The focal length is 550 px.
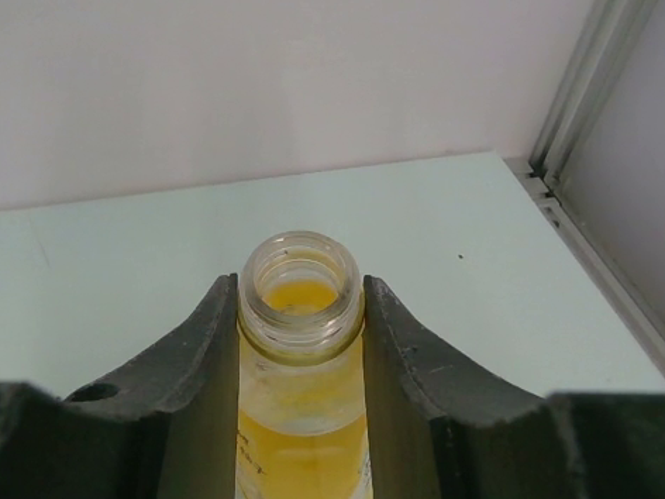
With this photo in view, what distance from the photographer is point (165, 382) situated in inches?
3.19

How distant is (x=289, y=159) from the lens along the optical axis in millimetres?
502

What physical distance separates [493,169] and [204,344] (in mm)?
485

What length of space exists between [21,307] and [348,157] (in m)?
0.302

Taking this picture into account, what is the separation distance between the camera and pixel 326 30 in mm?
416

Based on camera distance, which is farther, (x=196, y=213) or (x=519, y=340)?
(x=196, y=213)

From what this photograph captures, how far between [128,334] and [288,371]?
0.905 feet

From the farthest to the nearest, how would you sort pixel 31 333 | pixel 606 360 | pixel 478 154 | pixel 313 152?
pixel 478 154, pixel 313 152, pixel 606 360, pixel 31 333

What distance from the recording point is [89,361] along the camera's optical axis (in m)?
0.363

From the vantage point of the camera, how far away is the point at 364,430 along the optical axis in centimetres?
16.7

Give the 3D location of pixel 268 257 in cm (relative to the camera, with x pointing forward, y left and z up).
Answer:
(14.4, 1.7, -0.2)

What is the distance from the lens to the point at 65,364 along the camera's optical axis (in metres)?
0.360

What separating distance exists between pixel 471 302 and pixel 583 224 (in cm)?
18.2

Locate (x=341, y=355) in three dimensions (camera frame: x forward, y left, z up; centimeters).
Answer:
(13.9, -0.2, -2.6)

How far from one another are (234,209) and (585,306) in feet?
0.959

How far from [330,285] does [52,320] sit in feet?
1.011

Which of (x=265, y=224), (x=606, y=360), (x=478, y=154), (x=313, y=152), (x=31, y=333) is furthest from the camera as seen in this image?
(x=478, y=154)

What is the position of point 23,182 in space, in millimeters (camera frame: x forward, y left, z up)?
(440, 255, 55)

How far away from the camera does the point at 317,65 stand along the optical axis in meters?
0.436

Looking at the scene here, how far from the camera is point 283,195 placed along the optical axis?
48.9 cm

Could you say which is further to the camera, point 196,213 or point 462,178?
point 462,178

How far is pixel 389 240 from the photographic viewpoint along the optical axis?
46.2cm

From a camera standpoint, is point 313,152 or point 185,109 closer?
point 185,109
